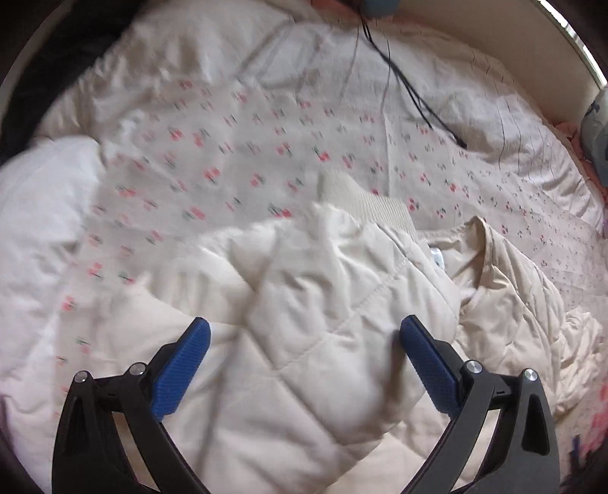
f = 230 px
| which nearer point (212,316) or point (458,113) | Point (212,316). |
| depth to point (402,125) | 186 millimetres. |
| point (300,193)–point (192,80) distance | 173 millimetres. |
